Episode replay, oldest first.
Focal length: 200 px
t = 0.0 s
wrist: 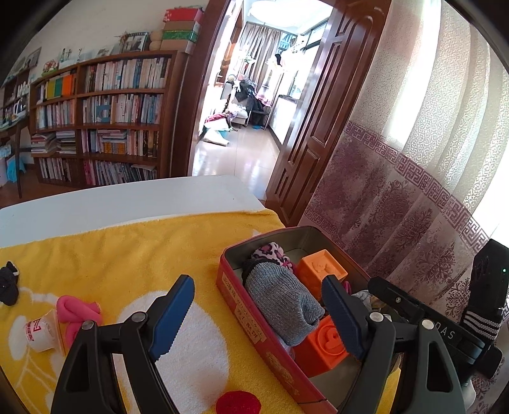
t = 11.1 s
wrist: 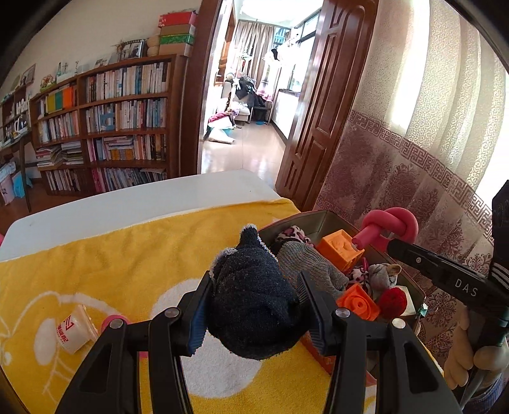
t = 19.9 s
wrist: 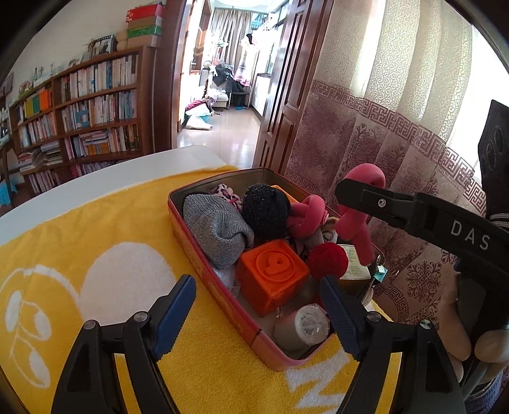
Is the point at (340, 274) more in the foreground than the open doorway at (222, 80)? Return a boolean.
True

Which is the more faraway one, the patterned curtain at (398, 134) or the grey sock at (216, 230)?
The patterned curtain.

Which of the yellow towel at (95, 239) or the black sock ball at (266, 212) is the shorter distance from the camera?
The black sock ball.

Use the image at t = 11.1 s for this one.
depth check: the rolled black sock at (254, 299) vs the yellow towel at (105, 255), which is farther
The yellow towel.

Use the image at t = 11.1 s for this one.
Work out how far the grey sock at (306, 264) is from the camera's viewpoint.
About 20.2cm.

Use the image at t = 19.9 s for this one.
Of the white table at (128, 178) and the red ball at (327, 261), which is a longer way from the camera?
The white table.

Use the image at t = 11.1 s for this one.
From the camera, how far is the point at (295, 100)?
About 315.5cm.

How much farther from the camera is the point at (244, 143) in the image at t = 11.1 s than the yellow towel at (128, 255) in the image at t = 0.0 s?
270.4cm.

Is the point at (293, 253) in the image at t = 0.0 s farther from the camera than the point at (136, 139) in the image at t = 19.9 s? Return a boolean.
False

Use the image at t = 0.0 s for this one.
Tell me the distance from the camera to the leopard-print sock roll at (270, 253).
About 25.8cm.

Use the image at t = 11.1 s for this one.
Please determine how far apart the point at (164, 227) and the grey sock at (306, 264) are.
About 24.6cm.

